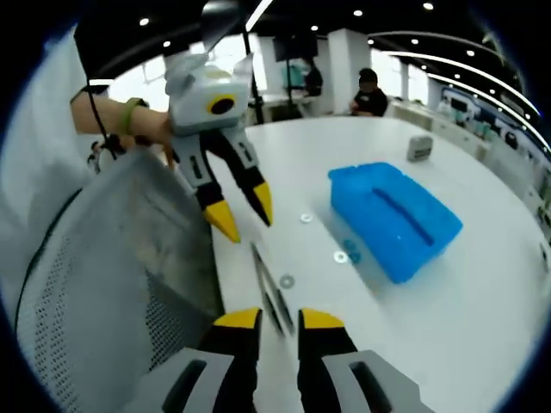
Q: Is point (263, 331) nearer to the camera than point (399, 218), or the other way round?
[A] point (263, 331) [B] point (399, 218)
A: A
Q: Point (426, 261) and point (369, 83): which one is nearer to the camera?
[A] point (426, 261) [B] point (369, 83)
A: A
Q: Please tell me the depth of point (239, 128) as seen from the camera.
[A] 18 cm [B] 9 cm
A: A
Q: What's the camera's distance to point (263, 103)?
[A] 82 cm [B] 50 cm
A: A
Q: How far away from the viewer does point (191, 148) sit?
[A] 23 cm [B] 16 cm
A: B
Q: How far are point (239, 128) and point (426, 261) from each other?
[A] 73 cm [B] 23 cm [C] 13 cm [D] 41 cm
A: B
